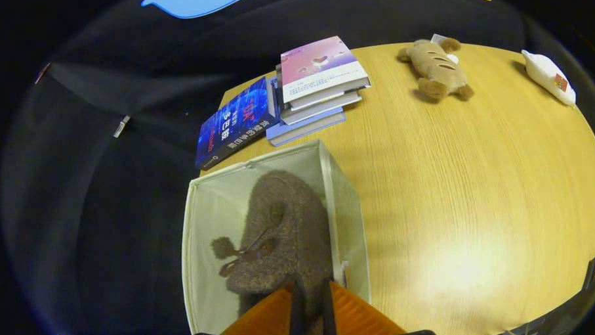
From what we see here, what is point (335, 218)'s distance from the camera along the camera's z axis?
0.16 meters

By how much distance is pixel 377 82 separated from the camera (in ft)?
1.46

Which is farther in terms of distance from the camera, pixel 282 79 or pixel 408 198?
pixel 282 79

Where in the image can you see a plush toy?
(437, 69)

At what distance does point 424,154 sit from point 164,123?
0.99 meters

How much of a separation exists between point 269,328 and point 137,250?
84.0cm

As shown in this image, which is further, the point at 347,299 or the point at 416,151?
the point at 416,151

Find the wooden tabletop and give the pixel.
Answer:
(479,205)

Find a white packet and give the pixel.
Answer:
(548, 78)

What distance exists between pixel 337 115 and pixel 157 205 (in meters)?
0.79

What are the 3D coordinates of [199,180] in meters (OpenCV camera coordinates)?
(-0.136, 0.016, 0.276)

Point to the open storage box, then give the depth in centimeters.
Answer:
(204, 219), 27.9 centimeters

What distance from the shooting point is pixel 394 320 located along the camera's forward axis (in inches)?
8.45

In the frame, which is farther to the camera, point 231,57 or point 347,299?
point 231,57

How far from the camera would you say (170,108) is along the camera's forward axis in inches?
32.25

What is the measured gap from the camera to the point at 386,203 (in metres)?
0.31

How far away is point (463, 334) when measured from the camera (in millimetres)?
145

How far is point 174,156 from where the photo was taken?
2.890 ft

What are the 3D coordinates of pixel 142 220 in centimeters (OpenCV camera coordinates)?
(-62.2, 20.3, 66.6)

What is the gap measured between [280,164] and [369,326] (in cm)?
19.9

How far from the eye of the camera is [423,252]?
0.823 ft
